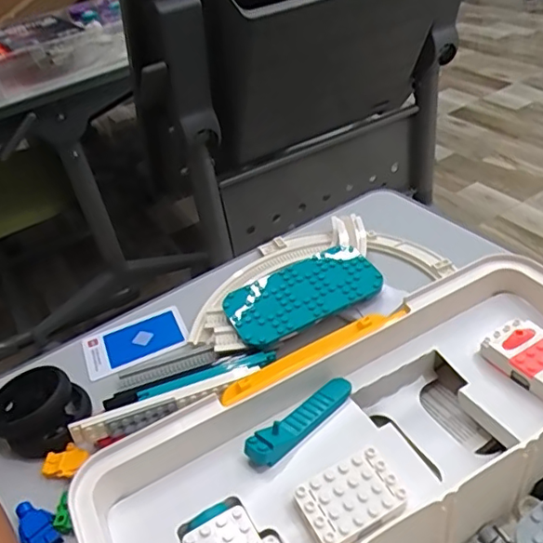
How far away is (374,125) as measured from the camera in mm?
1286

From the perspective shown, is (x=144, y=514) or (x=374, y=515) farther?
(x=144, y=514)

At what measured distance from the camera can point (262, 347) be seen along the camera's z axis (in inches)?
16.54

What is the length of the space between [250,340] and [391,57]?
0.944 metres

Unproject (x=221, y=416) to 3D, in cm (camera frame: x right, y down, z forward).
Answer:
(-2.7, 7.8, 30.0)

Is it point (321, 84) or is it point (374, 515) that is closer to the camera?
point (374, 515)

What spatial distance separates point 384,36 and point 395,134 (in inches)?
10.22

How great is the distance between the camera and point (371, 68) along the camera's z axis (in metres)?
1.161

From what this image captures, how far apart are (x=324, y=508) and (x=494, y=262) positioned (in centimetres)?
19.6

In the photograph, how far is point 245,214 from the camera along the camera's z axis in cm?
124.2

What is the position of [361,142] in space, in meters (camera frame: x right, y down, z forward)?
(0.208, -0.298, 1.291)

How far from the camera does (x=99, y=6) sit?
1.484 metres

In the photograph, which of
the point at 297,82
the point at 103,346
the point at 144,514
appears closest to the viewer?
the point at 144,514

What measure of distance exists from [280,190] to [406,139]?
34.6 centimetres

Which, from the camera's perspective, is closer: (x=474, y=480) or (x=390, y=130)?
(x=474, y=480)

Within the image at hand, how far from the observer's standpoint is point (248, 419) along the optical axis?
0.308 meters

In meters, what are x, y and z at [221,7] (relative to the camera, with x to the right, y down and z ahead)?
(-0.079, -0.418, 0.885)

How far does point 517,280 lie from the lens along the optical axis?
1.193 ft

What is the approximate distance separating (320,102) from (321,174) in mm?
176

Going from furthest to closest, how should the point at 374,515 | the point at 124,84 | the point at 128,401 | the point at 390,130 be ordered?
the point at 390,130 > the point at 124,84 > the point at 128,401 > the point at 374,515

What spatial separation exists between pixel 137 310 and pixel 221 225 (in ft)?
2.566

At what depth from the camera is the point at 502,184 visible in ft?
6.118

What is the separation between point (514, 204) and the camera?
5.758 feet
